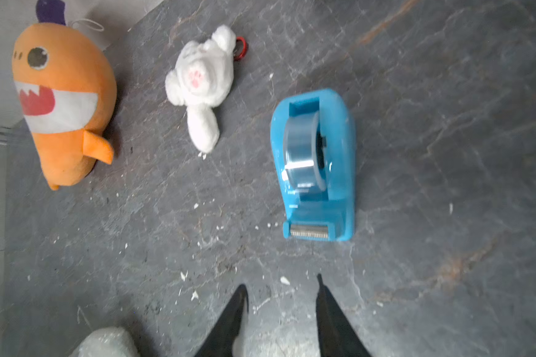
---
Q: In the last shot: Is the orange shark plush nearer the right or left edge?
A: Left.
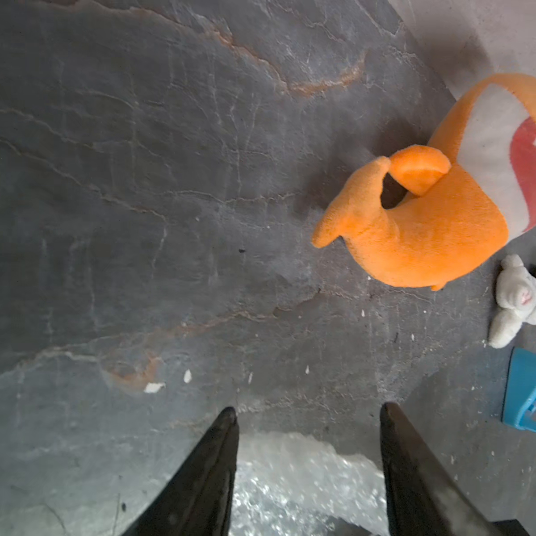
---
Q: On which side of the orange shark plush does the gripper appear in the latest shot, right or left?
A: Left.
